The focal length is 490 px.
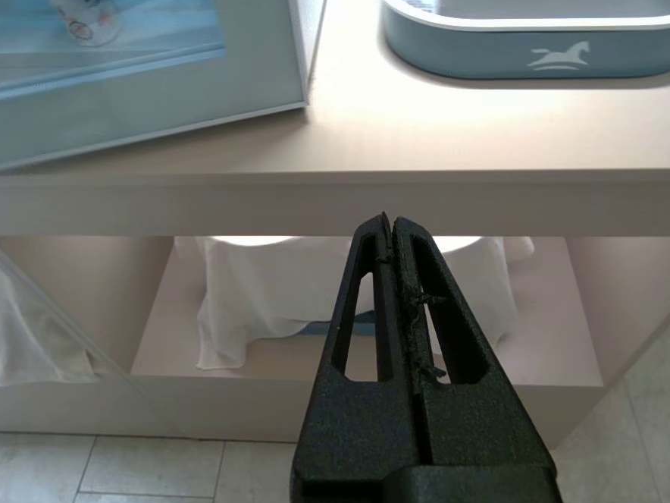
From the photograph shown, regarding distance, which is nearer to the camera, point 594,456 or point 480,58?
point 480,58

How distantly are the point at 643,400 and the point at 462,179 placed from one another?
3.547 feet

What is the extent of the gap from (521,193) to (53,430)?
3.978 ft

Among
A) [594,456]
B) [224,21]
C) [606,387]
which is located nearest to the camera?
[224,21]

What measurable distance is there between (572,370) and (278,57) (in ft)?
2.276

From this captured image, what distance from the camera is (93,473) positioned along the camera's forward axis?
1.167 meters

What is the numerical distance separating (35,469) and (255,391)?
69.1 cm

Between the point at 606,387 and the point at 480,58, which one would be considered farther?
the point at 606,387

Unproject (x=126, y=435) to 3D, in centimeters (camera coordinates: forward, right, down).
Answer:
(118.8, -49.6, 44.0)

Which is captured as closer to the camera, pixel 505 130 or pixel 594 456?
pixel 505 130

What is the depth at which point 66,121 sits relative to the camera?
453 millimetres

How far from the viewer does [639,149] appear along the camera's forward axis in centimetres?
42.0

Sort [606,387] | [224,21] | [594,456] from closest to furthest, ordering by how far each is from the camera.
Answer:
1. [224,21]
2. [606,387]
3. [594,456]

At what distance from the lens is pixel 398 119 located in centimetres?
46.7

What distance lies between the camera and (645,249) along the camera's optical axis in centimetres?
66.0

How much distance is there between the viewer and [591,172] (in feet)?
1.356

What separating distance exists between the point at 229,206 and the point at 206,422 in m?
0.736

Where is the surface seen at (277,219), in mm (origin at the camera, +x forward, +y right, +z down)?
(488, -56, -31)

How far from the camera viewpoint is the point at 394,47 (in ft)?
1.721

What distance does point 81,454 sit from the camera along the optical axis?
119.4 cm

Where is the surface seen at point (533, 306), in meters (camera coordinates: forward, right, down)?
(0.888, 0.361, 0.101)

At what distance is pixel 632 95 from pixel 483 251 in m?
0.297

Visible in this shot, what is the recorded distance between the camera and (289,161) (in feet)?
1.453
